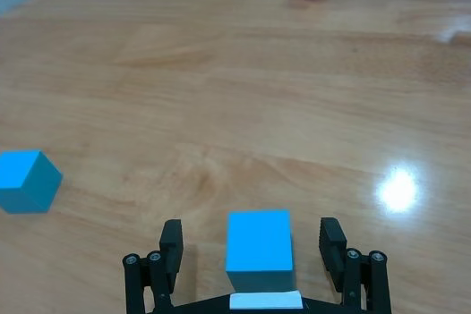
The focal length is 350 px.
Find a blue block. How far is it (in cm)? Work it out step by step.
Location: (22, 180)
Opposite edges: (5, 211), (42, 153)
Size in the image = sqrt((42 - 5)**2 + (211 - 153)**2) = 69 px
Real size ~ 4.6 cm
Distance from the camera = focal length * real size / size in the image = 350 * 4.6 / 69 = 23.3 cm
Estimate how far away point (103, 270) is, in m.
0.198
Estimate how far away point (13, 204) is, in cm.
22.6
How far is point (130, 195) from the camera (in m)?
0.231
